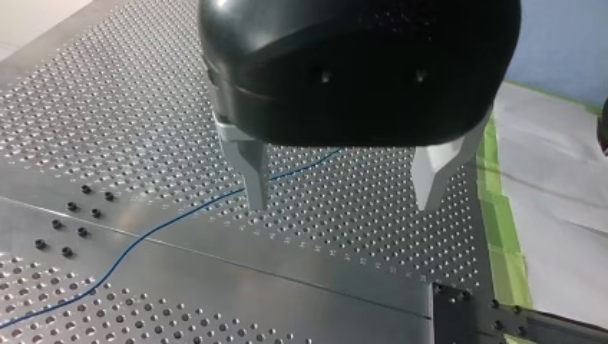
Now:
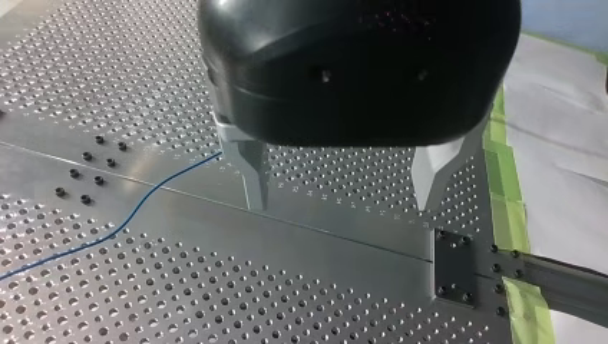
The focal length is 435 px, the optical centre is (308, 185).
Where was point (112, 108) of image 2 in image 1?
[101, 156]
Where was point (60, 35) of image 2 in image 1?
[53, 83]
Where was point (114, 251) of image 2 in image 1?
[93, 308]
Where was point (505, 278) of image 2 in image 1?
[507, 336]
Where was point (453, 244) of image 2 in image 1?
[452, 299]
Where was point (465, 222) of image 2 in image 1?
[463, 276]
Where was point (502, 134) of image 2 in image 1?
[497, 183]
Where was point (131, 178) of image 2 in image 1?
[116, 229]
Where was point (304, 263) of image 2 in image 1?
[296, 320]
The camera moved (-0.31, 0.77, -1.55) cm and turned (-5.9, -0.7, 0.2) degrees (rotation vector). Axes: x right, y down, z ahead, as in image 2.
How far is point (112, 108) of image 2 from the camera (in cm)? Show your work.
Match in image 1: (101, 156)
Lens distortion: small
Corrected for the turn = (101, 156) rotated by (5.9, 0.7, -0.2) degrees = (105, 112)
Disparity in x = 105 − 112 = -7 px, too small to triangulate
Depth by eye ≈ 60.1 cm
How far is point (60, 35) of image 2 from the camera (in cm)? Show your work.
Match in image 1: (53, 83)
Lens distortion: small
Corrected for the turn = (53, 83) rotated by (5.9, 0.7, -0.2) degrees = (52, 36)
Disparity in x = 52 − 60 = -8 px, too small to triangulate
Depth by eye ≈ 67.8 cm
